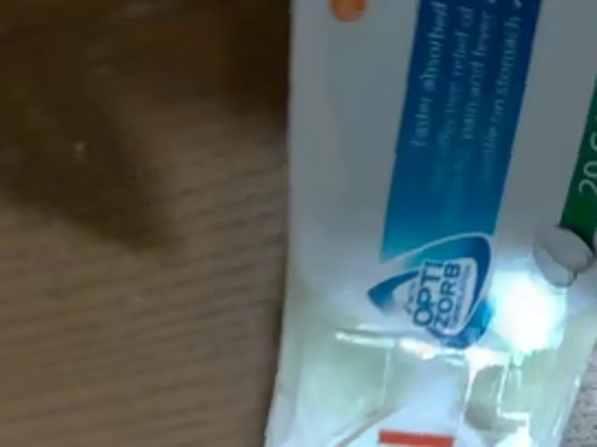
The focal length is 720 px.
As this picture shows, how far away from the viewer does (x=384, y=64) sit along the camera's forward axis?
0.283 feet

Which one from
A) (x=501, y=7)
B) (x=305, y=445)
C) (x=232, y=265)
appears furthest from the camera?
(x=232, y=265)

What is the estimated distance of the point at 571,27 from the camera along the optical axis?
0.082 metres

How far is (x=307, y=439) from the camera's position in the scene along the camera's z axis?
111 mm

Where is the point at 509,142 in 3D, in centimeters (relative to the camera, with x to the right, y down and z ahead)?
(2.6, -1.0, 8.7)

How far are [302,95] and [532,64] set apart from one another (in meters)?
0.028

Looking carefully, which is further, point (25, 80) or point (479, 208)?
point (25, 80)

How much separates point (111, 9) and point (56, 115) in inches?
0.83

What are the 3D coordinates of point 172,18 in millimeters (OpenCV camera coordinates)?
(-19, -33, 123)

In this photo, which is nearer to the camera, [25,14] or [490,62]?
[490,62]

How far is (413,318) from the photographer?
0.322 ft

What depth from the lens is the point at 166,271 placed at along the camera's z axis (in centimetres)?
14.1

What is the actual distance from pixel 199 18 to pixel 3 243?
0.057 meters

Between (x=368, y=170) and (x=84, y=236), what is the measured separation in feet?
0.226

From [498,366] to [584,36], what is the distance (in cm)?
4.7

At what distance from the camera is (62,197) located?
0.138 metres

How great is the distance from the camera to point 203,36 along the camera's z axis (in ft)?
0.403

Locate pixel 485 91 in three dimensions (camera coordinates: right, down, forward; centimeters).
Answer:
(2.3, -1.6, 8.5)

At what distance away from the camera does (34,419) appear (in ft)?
0.519

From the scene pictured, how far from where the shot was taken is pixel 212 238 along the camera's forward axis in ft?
0.448

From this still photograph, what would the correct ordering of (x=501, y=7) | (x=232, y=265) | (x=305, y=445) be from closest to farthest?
1. (x=501, y=7)
2. (x=305, y=445)
3. (x=232, y=265)

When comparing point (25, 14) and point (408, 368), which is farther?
point (25, 14)
